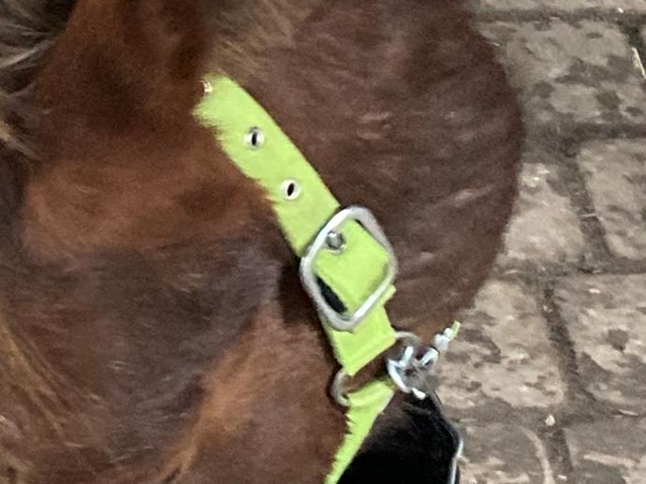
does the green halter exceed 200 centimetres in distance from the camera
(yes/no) no
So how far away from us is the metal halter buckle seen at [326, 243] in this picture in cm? roughly 98.2 centimetres
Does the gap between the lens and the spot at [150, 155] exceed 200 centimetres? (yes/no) no
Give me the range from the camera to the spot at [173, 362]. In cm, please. roughly 95.3 centimetres
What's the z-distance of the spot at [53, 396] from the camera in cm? roughly 92.6 centimetres
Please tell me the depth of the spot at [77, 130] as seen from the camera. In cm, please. roughly 83.4 centimetres
